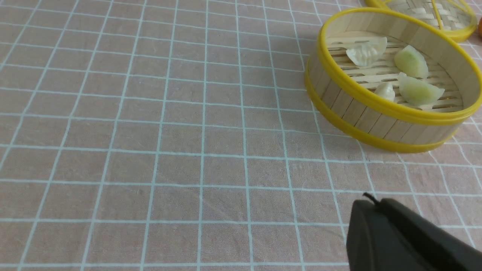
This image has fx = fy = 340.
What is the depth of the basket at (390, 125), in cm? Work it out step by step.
Physical size ~ 19.0 cm
Edge pixels: (316, 44), (466, 118)
Apparent size = sqrt((466 - 316)**2 + (118 - 44)**2) = 167 px
Distance = focal length * physical size / apparent size = 340 * 19.0 / 167 = 38.7 cm
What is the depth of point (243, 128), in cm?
40.1
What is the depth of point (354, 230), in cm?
11.2
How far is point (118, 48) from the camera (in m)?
0.456
